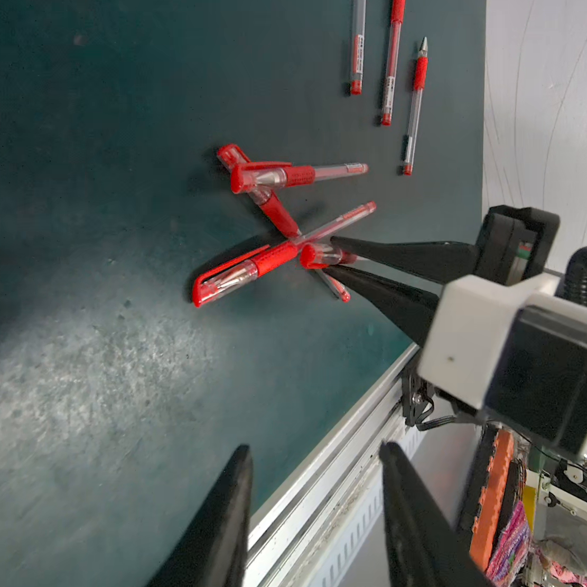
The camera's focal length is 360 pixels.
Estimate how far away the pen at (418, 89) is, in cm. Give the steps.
Physical span ~ 13.7 cm
Edge pixels: (407, 174), (425, 37)
Apparent span = sqrt((425 - 407)**2 + (174 - 37)**2) = 138 px
Depth = focal length * physical span / apparent span = 360 * 13.7 / 138 = 35.7 cm
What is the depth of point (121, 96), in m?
0.141
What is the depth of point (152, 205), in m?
0.155
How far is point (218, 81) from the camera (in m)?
0.178
